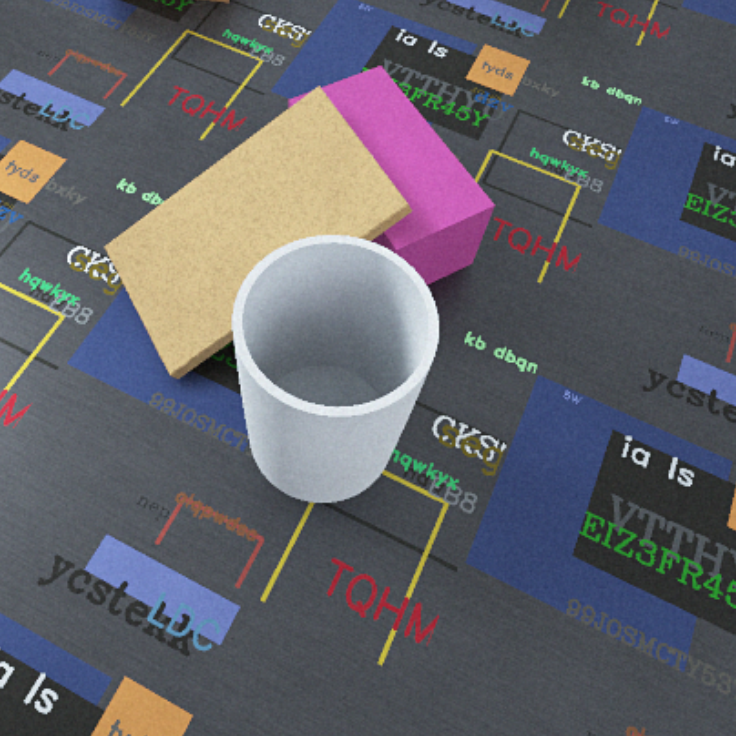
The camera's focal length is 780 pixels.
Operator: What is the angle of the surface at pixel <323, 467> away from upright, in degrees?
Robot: 1 deg
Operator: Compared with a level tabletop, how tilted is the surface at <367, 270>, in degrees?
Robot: 89 deg
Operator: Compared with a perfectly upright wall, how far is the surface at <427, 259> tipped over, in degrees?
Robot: 0 deg
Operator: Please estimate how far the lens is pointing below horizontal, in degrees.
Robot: 64 deg
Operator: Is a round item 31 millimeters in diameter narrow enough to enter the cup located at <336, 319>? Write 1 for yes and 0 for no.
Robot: 1
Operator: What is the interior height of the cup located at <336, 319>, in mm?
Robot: 78 millimeters
